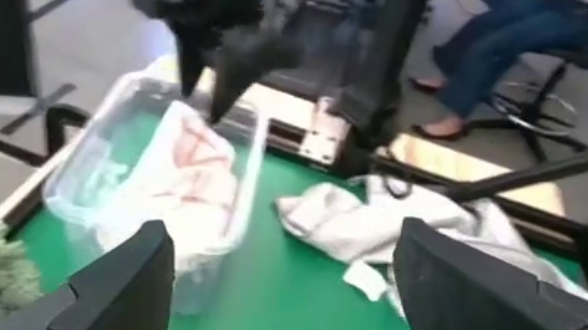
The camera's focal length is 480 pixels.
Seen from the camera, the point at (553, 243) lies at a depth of 2.5 ft.
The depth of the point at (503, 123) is 8.6 ft.
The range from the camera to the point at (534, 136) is 8.5 ft.
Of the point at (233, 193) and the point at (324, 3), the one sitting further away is the point at (324, 3).
